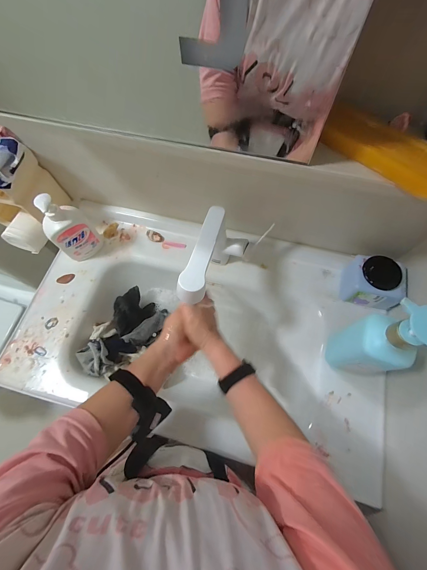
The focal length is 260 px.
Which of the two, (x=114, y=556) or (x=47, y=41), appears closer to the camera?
(x=114, y=556)

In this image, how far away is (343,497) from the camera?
288mm

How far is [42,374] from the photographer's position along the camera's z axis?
55.4 centimetres

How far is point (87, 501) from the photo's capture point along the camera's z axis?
26.1cm

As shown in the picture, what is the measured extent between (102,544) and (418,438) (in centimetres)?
50.4

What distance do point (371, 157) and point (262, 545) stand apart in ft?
1.260

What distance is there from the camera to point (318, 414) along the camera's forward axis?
52.1 cm

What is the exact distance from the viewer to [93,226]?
0.670 metres

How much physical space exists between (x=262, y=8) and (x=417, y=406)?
0.794 meters

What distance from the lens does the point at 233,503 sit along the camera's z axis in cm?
26.9

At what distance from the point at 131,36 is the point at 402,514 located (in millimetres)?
1101

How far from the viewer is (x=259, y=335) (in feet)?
2.208

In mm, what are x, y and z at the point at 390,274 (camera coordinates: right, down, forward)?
(361, -23, 520)

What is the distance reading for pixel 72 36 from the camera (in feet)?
1.607

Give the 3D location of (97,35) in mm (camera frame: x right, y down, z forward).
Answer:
(-242, -520, 519)

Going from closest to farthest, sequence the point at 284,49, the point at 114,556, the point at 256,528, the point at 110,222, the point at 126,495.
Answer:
1. the point at 114,556
2. the point at 256,528
3. the point at 126,495
4. the point at 284,49
5. the point at 110,222

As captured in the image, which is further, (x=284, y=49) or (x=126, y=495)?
(x=284, y=49)

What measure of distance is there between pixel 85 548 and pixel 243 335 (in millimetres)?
506

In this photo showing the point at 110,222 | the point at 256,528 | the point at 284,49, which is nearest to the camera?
the point at 256,528

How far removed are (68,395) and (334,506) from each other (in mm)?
533

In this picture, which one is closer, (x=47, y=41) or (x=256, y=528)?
(x=256, y=528)

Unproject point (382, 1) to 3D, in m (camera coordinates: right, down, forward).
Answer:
(0.182, -0.306, 0.268)

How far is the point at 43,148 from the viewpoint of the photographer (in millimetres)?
648
